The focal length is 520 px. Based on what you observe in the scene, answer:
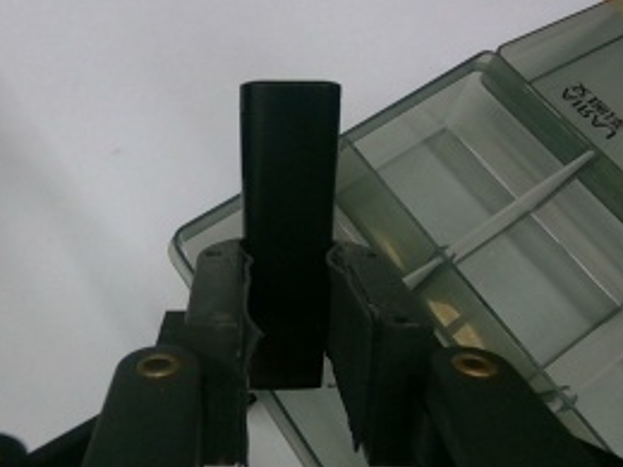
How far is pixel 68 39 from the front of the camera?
0.733ft

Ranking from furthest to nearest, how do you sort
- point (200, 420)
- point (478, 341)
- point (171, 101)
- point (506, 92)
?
point (171, 101) > point (506, 92) > point (478, 341) > point (200, 420)

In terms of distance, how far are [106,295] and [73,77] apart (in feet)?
0.332

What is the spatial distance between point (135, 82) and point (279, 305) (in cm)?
16.1

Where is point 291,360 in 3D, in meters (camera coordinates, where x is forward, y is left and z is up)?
(0.098, 0.004, -0.024)

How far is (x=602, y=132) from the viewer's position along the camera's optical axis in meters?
0.218

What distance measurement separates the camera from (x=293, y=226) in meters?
0.093

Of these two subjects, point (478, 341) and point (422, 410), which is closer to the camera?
point (422, 410)

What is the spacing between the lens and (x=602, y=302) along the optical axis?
0.662 feet

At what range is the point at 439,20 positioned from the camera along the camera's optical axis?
25.1cm

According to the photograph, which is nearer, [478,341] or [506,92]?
[478,341]

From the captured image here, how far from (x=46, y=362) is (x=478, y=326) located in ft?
0.462

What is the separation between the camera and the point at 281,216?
92mm

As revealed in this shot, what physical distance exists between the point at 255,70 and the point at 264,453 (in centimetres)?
15.6

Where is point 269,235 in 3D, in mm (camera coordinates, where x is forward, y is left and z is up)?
(93, 8, 0)

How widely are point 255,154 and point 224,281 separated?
2.2 cm

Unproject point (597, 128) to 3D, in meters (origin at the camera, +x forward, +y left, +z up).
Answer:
(0.217, -0.109, 0.040)

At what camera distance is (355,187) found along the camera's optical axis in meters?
0.180

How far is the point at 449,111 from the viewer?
0.214 metres

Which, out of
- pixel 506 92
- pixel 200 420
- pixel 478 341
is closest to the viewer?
pixel 200 420

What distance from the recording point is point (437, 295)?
170 mm

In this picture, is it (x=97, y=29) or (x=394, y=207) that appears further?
(x=97, y=29)

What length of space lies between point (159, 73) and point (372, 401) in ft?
0.616
